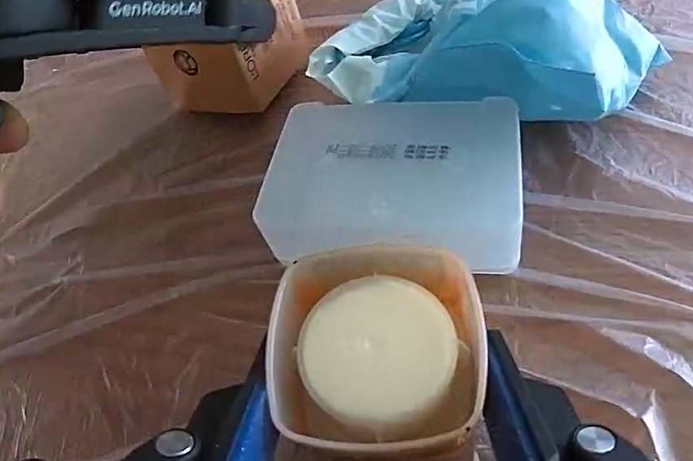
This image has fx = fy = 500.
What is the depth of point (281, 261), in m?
0.162
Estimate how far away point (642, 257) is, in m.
0.145
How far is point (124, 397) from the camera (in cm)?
14.4
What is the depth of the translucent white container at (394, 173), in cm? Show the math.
Real size ~ 7.9 cm
Edge pixels: (262, 185), (521, 185)
Apparent size = 521 - 262 = 259 px
Distance from the camera = focal length * real size / apparent size = 500 * 7.9 / 259 = 15.3 cm
